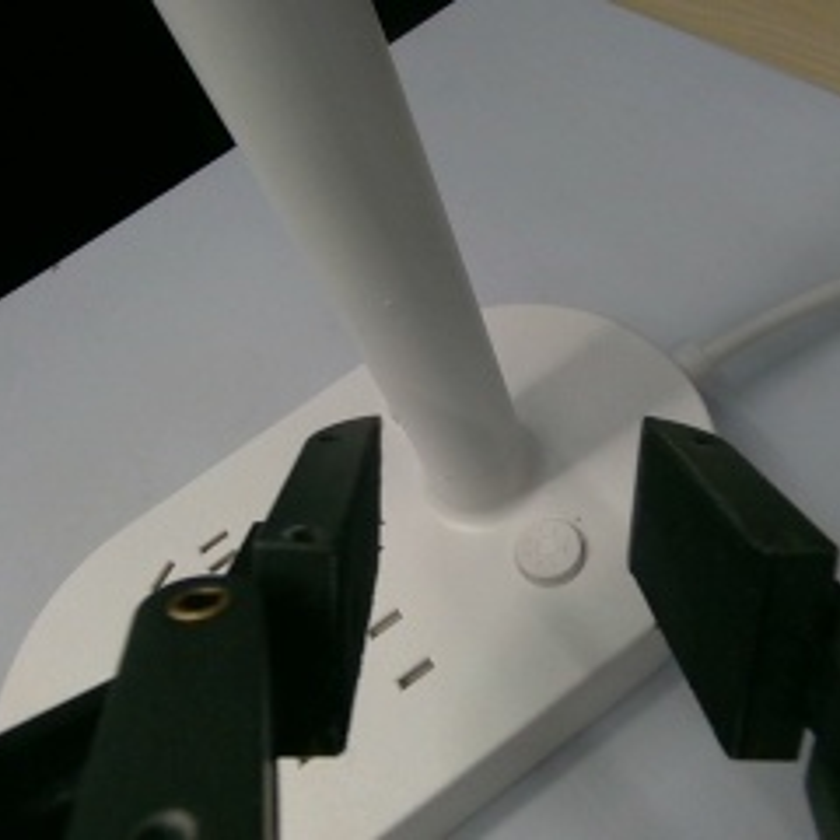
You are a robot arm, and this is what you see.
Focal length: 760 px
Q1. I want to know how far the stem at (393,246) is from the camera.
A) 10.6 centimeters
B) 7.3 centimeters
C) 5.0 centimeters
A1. A

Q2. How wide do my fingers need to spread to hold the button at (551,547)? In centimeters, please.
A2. 1.4 centimeters

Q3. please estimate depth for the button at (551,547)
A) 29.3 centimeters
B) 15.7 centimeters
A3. B

